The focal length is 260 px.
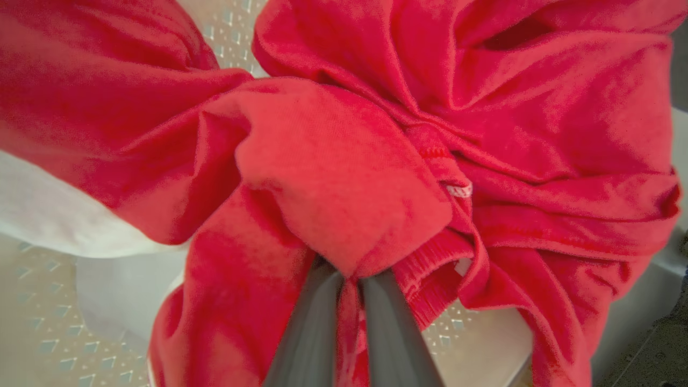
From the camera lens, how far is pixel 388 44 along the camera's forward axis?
9.9 cm

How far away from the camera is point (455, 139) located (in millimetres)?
122

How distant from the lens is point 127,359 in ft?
0.489

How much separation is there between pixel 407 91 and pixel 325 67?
0.122 ft

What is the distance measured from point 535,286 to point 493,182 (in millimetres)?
54

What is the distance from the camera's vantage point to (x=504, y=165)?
0.412 ft

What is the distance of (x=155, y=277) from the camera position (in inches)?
6.46

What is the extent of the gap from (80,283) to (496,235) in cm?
23.3

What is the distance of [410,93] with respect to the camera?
11.6cm

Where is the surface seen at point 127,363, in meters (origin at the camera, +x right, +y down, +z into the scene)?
(-0.128, 0.093, 0.148)

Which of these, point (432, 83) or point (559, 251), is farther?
point (559, 251)

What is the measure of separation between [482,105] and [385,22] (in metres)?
0.057

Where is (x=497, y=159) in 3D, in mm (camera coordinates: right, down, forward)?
(76, -23, 127)

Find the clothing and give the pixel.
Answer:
[344,177]

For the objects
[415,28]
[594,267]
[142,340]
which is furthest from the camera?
[142,340]

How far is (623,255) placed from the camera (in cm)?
11.3

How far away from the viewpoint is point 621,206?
114 millimetres

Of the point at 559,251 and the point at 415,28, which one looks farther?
the point at 559,251
